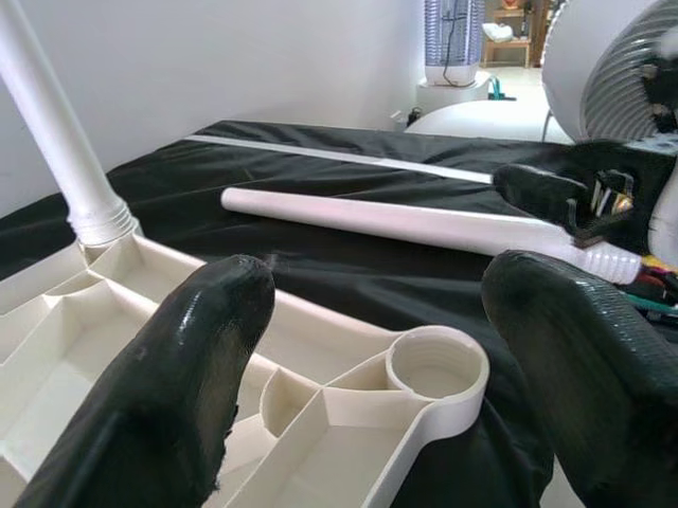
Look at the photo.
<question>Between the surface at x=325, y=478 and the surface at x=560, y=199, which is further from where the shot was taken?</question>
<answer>surface at x=560, y=199</answer>
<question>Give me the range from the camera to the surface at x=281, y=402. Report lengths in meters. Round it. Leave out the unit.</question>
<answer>0.24</answer>
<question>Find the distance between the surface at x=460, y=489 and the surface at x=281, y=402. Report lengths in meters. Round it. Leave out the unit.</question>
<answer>0.10</answer>
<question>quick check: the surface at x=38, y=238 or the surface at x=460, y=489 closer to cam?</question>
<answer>surface at x=460, y=489</answer>
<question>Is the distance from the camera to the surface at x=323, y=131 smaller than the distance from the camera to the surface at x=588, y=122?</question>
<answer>No</answer>
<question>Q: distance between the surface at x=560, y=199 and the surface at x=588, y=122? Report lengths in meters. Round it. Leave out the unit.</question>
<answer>0.36</answer>
